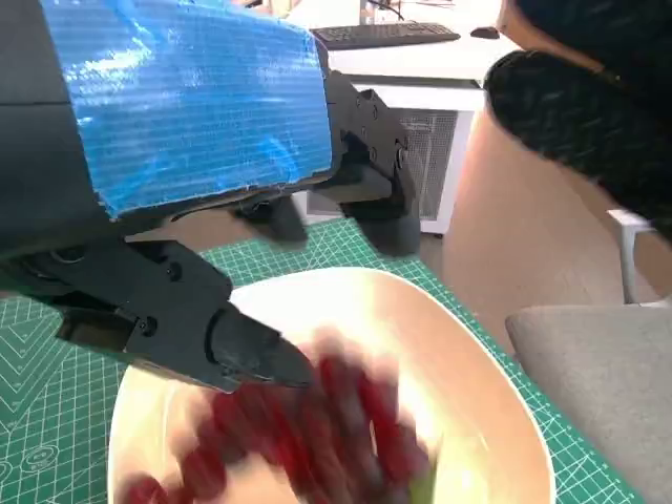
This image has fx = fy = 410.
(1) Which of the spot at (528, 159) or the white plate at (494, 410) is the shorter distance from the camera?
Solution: white plate at (494, 410)
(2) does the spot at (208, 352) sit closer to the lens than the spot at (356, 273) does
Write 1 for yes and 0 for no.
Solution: 1
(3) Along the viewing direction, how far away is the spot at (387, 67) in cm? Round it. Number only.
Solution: 104
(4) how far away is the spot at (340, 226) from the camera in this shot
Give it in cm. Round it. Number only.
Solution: 49
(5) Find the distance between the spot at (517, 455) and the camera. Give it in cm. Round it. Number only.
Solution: 24
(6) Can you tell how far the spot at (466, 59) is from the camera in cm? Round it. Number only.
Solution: 104
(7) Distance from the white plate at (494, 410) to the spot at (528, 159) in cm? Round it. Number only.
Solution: 242
